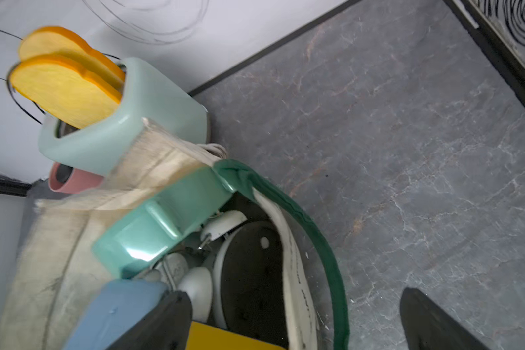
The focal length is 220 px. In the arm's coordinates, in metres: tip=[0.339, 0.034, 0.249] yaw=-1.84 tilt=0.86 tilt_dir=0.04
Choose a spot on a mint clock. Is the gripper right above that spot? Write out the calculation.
Mint clock: at (156, 227)
Going straight down, the gripper lands at: (353, 272)
Offset right in the picture ≈ -0.119 m
Offset up in the picture ≈ 0.035 m
Picture right, in the arm's axes = (cos(yaw), sin(yaw)) = (cos(-1.84), sin(-1.84)) = (-0.266, -0.964)
Picture up, in the arm's axes = (-sin(yaw), cos(yaw)) = (0.964, -0.266)
Move = offset right · picture right + offset up · picture up = -0.119 · (-0.266, -0.964) + 0.035 · (0.964, -0.266) = (0.065, 0.105) m
Goal = tip + move = (0.339, 0.034) + (0.065, 0.105) = (0.404, 0.139) m
Distance to move = √(0.065² + 0.105²) = 0.123 m
Lined up (within 0.02 m)? 0.123 ≥ 0.02, so no
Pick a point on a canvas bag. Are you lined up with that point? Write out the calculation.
Canvas bag: at (53, 238)
Going straight down, the gripper lands at: (353, 272)
Offset right in the picture ≈ -0.228 m
Offset up in the picture ≈ 0.028 m
Picture right, in the arm's axes = (cos(yaw), sin(yaw)) = (cos(-1.84), sin(-1.84)) = (-0.266, -0.964)
Picture up, in the arm's axes = (-sin(yaw), cos(yaw)) = (0.964, -0.266)
Move = offset right · picture right + offset up · picture up = -0.228 · (-0.266, -0.964) + 0.028 · (0.964, -0.266) = (0.088, 0.212) m
Goal = tip + move = (0.339, 0.034) + (0.088, 0.212) = (0.427, 0.246) m
Distance to move = √(0.088² + 0.212²) = 0.230 m
Lined up (within 0.02 m)? 0.230 ≥ 0.02, so no
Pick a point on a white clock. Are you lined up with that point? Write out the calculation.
White clock: at (198, 291)
Going straight down, the gripper lands at: (353, 272)
Offset right in the picture ≈ -0.099 m
Offset up in the picture ≈ -0.007 m
Picture right, in the arm's axes = (cos(yaw), sin(yaw)) = (cos(-1.84), sin(-1.84)) = (-0.266, -0.964)
Picture up, in the arm's axes = (-sin(yaw), cos(yaw)) = (0.964, -0.266)
Move = offset right · picture right + offset up · picture up = -0.099 · (-0.266, -0.964) + (-0.007) · (0.964, -0.266) = (0.020, 0.097) m
Goal = tip + move = (0.339, 0.034) + (0.020, 0.097) = (0.359, 0.131) m
Distance to move = √(0.020² + 0.097²) = 0.099 m
Lined up (within 0.02 m)? 0.099 ≥ 0.02, so no
